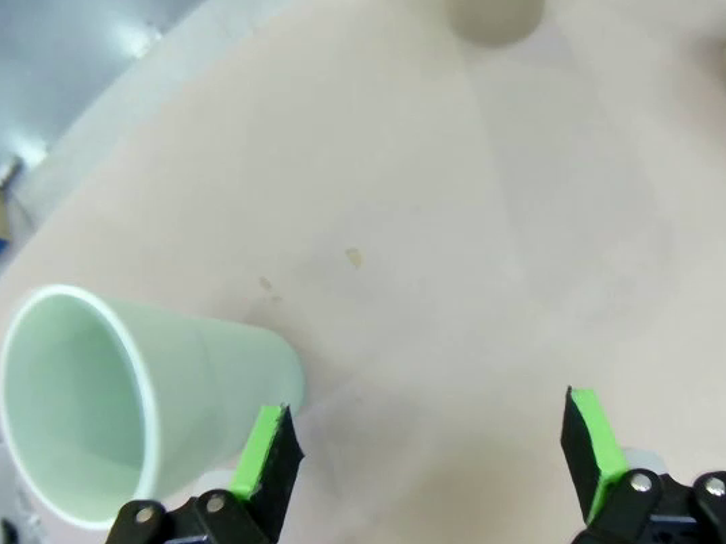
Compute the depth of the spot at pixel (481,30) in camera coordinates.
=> 27 centimetres
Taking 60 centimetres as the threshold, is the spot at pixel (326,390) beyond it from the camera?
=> no
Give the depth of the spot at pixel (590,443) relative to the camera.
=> 10 centimetres
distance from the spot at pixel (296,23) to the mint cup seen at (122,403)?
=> 28 centimetres
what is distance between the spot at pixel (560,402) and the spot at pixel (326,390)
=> 14 centimetres
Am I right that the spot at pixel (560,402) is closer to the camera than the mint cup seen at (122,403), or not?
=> no
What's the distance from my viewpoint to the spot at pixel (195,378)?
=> 17 centimetres
